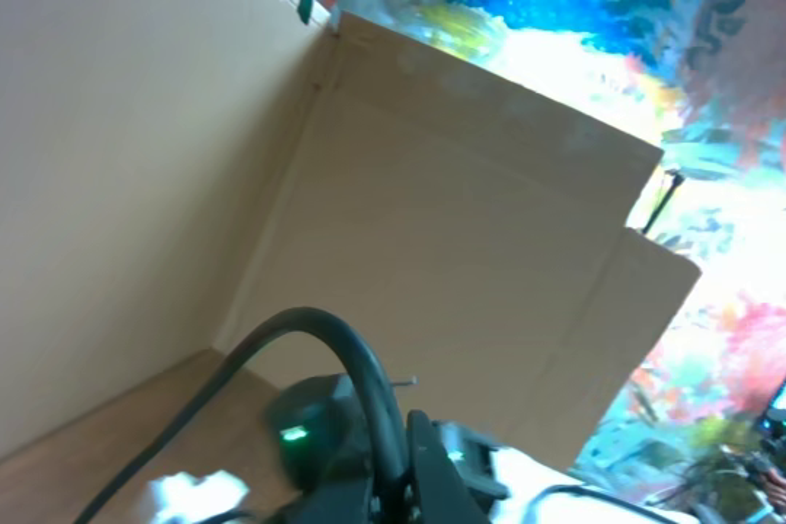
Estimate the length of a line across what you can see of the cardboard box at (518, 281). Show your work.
Real span ≈ 76.4 cm
Edge pixels: (285, 180), (655, 341)
Apparent span = √((655 − 285)² + (341 − 180)²) = 404 px
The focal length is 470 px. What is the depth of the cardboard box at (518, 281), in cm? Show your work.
Depth = focal length × real span / apparent span = 470 × 76.4 / 404 = 88.9 cm
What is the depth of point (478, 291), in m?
0.904
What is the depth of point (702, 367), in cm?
207.9
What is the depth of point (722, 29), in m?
1.849
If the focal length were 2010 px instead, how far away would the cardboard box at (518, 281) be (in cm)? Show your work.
Depth = focal length × real span / apparent span = 2010 × 76.4 / 404 = 380.1 cm
